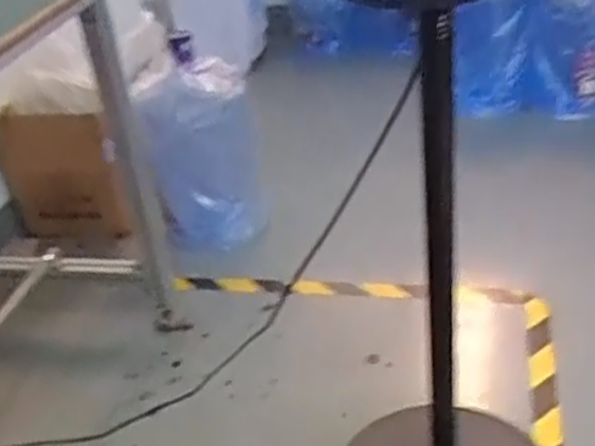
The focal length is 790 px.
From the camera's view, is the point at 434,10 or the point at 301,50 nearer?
the point at 434,10

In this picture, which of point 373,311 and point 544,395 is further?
point 373,311

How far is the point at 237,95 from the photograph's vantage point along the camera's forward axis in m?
1.646

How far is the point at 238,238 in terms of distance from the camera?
1.847m

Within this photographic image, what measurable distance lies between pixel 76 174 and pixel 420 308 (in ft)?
2.784

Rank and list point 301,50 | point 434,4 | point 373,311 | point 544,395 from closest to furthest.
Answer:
1. point 434,4
2. point 544,395
3. point 373,311
4. point 301,50

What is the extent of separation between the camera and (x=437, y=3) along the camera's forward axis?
0.682 m

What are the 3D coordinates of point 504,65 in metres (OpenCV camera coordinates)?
(0.525, -0.401, 1.999)

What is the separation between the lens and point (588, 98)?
2237 millimetres

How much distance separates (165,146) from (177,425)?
57.7 cm

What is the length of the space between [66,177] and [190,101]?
441 mm

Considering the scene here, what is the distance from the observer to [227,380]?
1490 millimetres

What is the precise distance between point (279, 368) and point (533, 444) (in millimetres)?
482

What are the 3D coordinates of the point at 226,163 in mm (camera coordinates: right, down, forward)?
(-154, -128, 1698)

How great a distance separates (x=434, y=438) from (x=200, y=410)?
47.0cm

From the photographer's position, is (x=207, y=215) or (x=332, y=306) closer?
(x=332, y=306)

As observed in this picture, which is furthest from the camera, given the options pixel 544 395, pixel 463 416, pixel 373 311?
pixel 373 311

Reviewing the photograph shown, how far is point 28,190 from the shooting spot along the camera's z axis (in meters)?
1.886

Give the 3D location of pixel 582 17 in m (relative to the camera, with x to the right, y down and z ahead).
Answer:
(0.724, -0.523, 2.000)

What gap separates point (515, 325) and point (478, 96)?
30.11 inches

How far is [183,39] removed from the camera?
5.395 ft

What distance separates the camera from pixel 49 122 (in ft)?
5.693

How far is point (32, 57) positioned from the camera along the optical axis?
1793 millimetres
